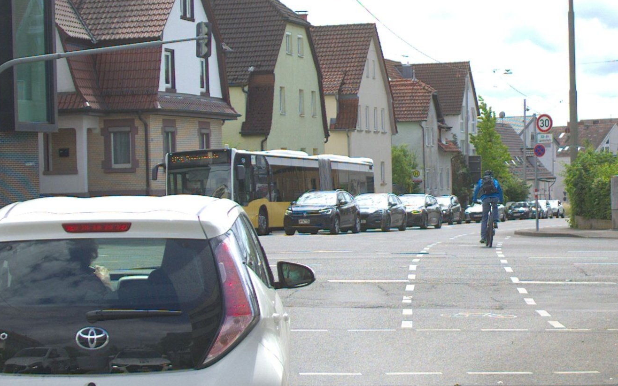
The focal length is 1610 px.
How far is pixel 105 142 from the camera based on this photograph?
61535mm

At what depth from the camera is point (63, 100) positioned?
174 feet

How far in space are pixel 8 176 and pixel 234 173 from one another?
24.4ft

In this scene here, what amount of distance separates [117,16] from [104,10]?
2.49 ft

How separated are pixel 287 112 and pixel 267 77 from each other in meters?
1.87

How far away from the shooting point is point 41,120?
51.5m

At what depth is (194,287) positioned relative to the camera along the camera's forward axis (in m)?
6.62

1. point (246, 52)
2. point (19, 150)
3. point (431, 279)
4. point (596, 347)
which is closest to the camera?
point (596, 347)

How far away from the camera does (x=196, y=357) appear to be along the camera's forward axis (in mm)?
6520

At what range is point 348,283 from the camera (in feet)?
78.2

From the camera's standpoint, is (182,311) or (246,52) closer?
(182,311)

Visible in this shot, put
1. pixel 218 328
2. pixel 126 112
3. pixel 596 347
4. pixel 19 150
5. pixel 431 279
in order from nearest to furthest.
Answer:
pixel 218 328, pixel 596 347, pixel 431 279, pixel 19 150, pixel 126 112

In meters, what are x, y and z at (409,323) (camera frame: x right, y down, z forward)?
(1.12, 1.44, 17.87)

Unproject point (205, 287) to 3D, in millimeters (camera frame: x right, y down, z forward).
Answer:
(-424, 384, 6620)

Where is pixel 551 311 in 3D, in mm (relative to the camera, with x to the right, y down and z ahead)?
(3020, 1462, 20004)

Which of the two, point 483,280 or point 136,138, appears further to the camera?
point 136,138

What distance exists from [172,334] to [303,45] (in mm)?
71350

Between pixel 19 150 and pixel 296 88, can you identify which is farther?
pixel 296 88

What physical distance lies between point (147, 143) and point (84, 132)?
2.63m

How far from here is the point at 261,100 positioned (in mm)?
74004

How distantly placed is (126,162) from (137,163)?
1.34ft

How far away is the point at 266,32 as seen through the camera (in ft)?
250

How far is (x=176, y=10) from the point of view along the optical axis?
6192 cm
